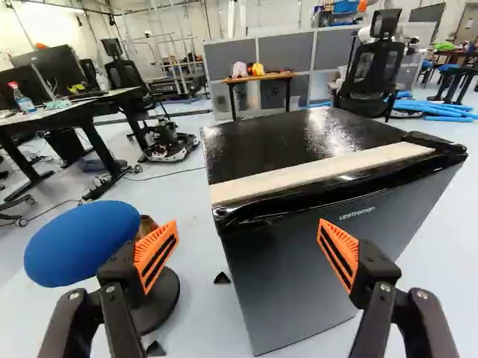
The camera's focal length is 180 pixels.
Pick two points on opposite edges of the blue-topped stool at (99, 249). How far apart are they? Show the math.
True size ≈ 57.5 cm
Opposite edges: (47, 223), (178, 289)
Size in the image = √((178 − 47)² + (289 − 223)²) = 147 px
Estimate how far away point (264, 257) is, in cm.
30.6
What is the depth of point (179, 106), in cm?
446.6
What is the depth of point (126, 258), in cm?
12.1
